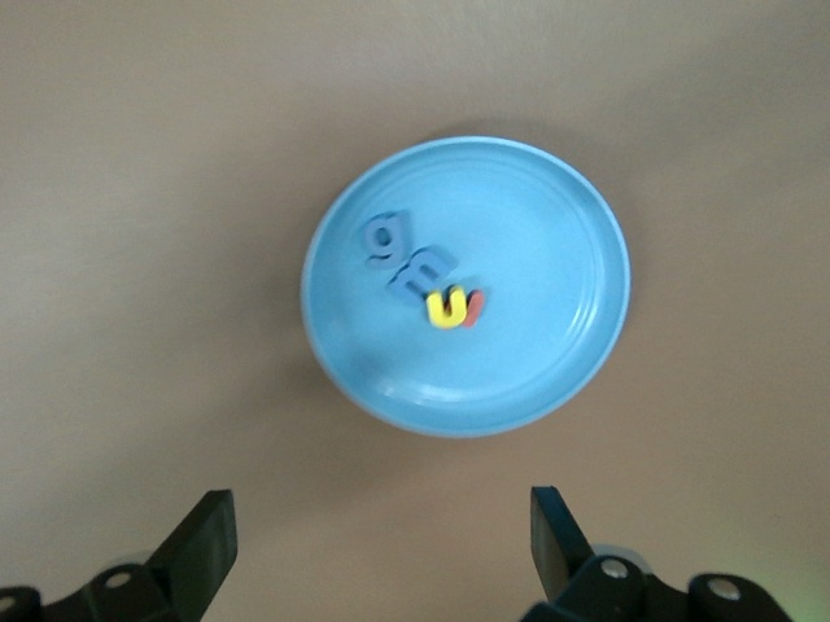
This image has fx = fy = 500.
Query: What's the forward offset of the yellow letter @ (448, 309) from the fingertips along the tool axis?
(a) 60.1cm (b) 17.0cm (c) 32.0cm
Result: (b)
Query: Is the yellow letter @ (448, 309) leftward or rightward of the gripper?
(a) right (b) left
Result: (a)
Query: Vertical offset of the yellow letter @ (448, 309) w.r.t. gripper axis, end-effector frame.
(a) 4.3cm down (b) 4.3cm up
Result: (b)
